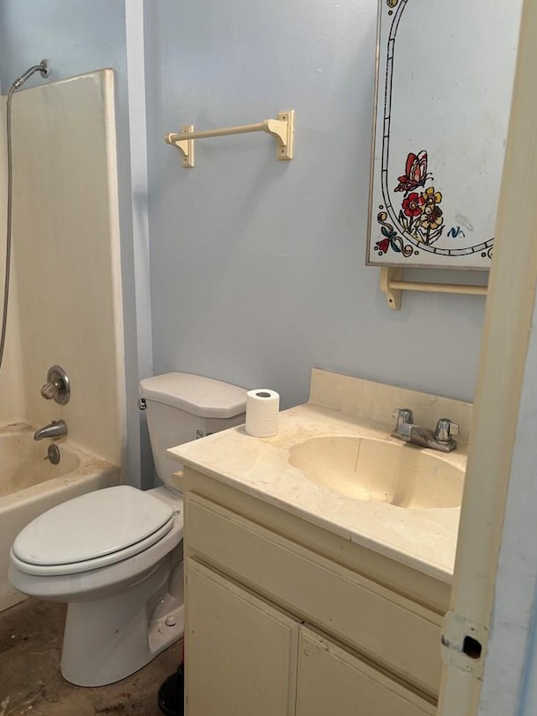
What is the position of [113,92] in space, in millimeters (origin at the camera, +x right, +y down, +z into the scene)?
(-517, -884, 1809)

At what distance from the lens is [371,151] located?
4.28 feet

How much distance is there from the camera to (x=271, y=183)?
5.11 feet

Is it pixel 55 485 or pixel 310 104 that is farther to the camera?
pixel 55 485

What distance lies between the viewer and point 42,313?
2.29 m

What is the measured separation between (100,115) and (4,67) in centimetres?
74

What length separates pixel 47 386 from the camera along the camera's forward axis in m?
2.25

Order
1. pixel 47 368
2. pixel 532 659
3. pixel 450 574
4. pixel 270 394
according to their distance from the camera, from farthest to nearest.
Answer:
pixel 47 368 → pixel 270 394 → pixel 450 574 → pixel 532 659

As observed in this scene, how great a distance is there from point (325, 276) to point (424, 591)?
2.87 feet

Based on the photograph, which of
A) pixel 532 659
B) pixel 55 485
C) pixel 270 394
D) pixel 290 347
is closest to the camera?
pixel 532 659

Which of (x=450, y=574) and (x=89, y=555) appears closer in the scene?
(x=450, y=574)

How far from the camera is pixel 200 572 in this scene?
4.03ft

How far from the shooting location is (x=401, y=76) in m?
1.20

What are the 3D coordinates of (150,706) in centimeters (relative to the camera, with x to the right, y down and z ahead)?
(-33, 98, 151)

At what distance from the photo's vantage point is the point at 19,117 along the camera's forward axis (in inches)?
84.7

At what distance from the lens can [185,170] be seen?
1785mm

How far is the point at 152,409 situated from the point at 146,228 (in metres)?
0.66

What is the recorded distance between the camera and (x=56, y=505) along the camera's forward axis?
6.29ft

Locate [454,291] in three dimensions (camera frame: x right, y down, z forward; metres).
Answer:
(0.42, -0.15, 1.22)

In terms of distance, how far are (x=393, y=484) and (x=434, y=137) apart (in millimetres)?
791

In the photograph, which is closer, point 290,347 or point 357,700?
point 357,700

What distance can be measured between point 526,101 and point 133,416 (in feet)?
6.03

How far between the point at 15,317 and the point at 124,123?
1.09 metres
